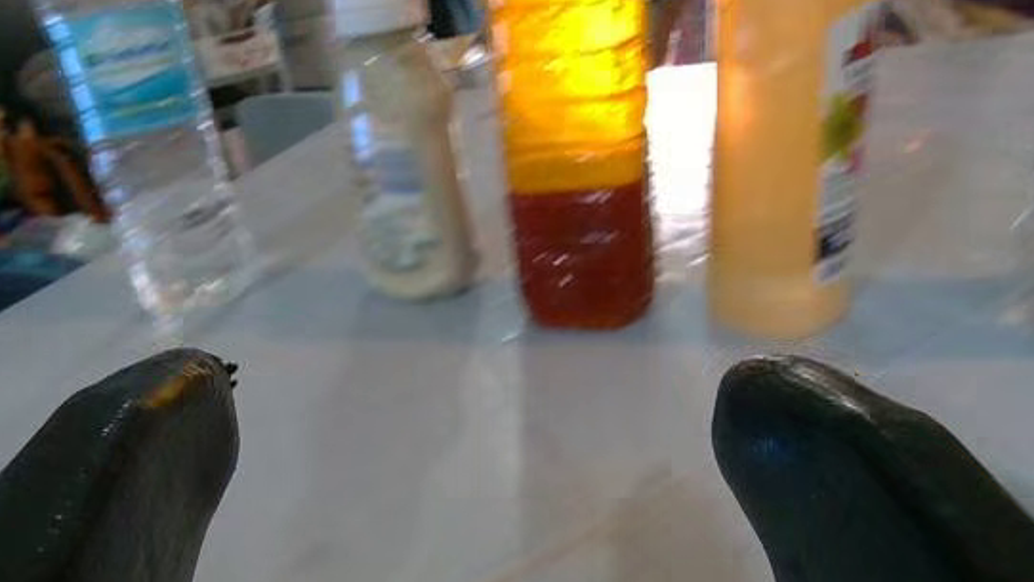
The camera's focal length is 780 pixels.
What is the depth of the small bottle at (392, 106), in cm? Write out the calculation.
Real span: about 4.8 cm
Opposite edges: (342, 114), (453, 97)
Span in pixels = sqrt((453 - 342)^2 + (114 - 97)^2) = 112 px
Distance from the camera = focal length * real span / span in pixels = 780 * 4.8 / 112 = 33.4 cm
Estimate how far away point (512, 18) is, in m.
0.271
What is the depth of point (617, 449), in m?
0.250
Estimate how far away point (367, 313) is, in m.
0.372
